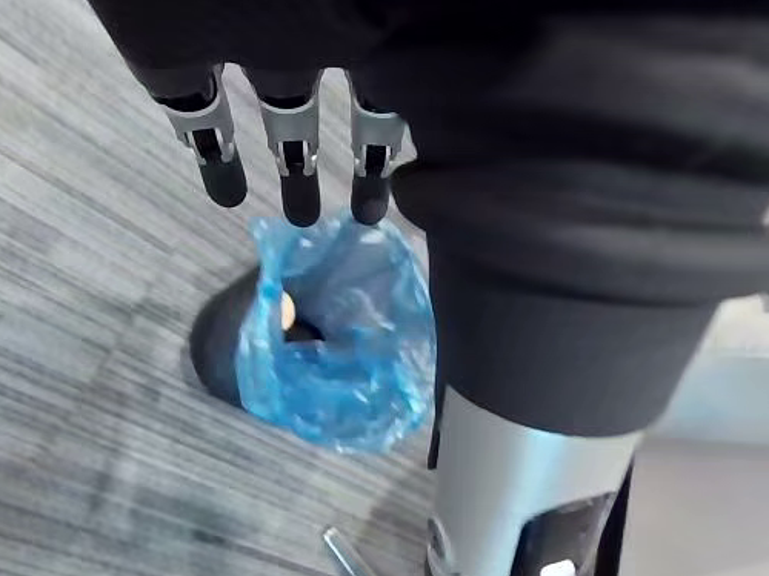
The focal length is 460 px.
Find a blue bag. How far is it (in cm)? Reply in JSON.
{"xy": [348, 297], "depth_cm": 60.9}
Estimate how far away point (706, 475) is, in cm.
103.3
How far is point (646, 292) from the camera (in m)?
0.055
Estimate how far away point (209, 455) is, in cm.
60.1
